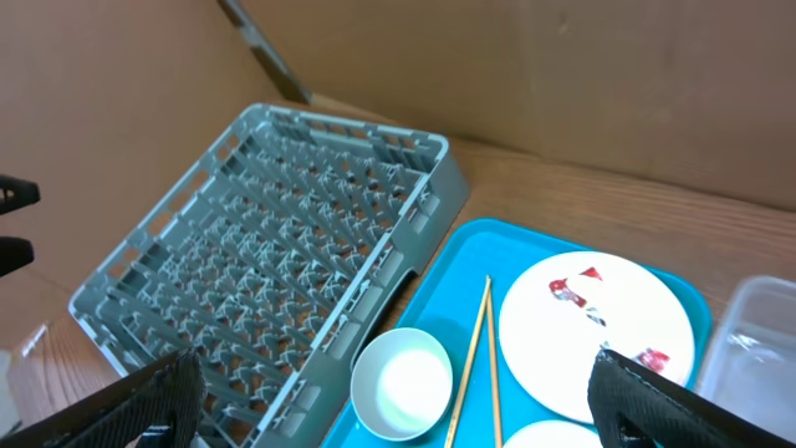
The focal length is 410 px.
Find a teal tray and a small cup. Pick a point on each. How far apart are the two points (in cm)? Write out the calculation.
Teal tray: at (493, 248), depth ≈ 54.5 cm
Small cup: at (402, 377), depth ≈ 48.5 cm
Difference across the image ≈ 19.6 cm
Depth difference = 54.5 − 48.5 = 6.0 cm
Distance = √(difference across the image² + depth difference²) = √(19.6² + 6.0²) = 20.5 cm
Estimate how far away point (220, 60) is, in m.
0.931
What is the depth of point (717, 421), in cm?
6.1
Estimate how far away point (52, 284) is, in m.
0.800
